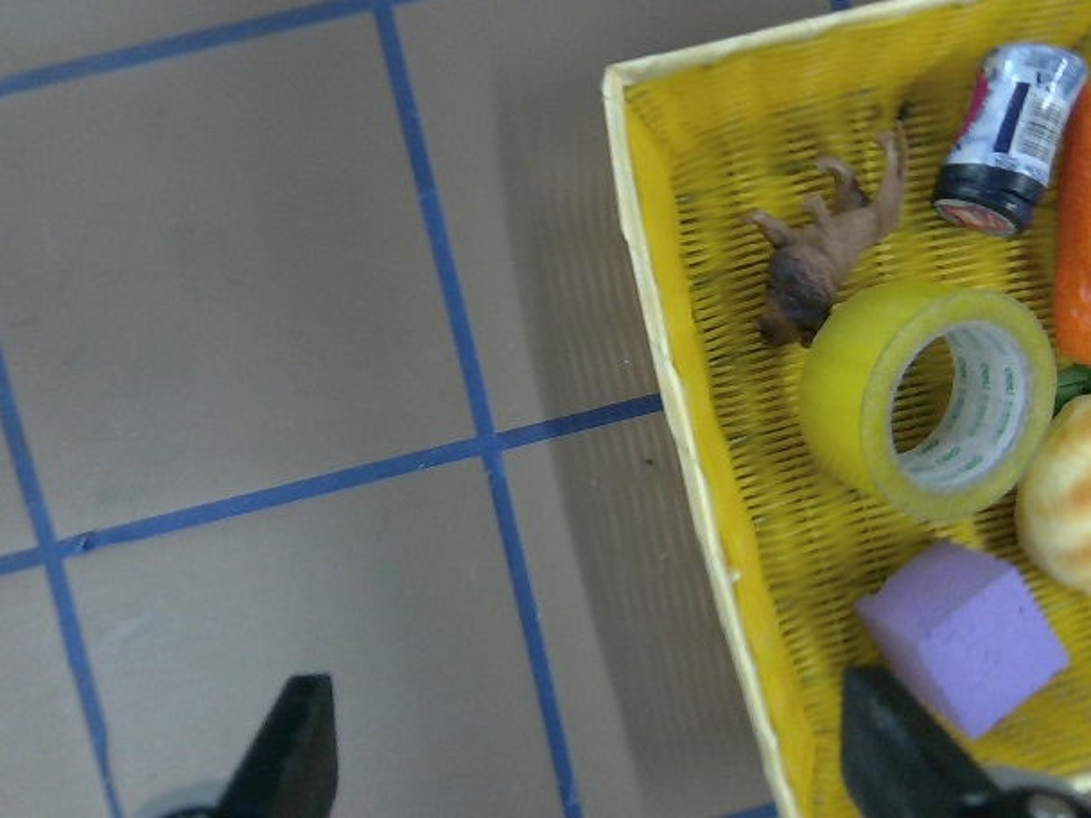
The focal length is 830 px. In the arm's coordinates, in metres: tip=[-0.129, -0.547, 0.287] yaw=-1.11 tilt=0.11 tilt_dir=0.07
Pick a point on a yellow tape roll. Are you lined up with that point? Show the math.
Yellow tape roll: pixel (973, 458)
Going straight down, the gripper lands at: (522, 490)
Error right in the picture ~ 0.224 m
Error up in the picture ~ 0.015 m
Picture right, in the arm's axes = (cos(yaw), sin(yaw)) = (cos(-1.11), sin(-1.11)) = (0.445, -0.896)
Picture up, in the arm's axes = (-sin(yaw), cos(yaw)) = (0.896, 0.445)
Move = error right * picture right + error up * picture up = 0.224 * (0.445, -0.896) + 0.015 * (0.896, 0.445) = (0.113, -0.194) m
Goal = tip + move = (-0.129, -0.547) + (0.113, -0.194) = (-0.016, -0.741) m
Length of the move = sqrt(0.113**2 + (-0.194)**2) = 0.225 m
Lined up (within 0.02 m)? 0.225 >= 0.02, so no
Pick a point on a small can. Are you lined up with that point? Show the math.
Small can: pixel (993, 180)
Going straight down, the gripper lands at: (522, 490)
Error right in the picture ~ 0.229 m
Error up in the picture ~ 0.150 m
Picture right, in the arm's axes = (cos(yaw), sin(yaw)) = (cos(-1.11), sin(-1.11)) = (0.445, -0.896)
Picture up, in the arm's axes = (-sin(yaw), cos(yaw)) = (0.896, 0.445)
Move = error right * picture right + error up * picture up = 0.229 * (0.445, -0.896) + 0.150 * (0.896, 0.445) = (0.236, -0.138) m
Goal = tip + move = (-0.129, -0.547) + (0.236, -0.138) = (0.107, -0.685) m
Length of the move = sqrt(0.236**2 + (-0.138)**2) = 0.273 m
Lined up (within 0.02 m)? 0.273 >= 0.02, so no
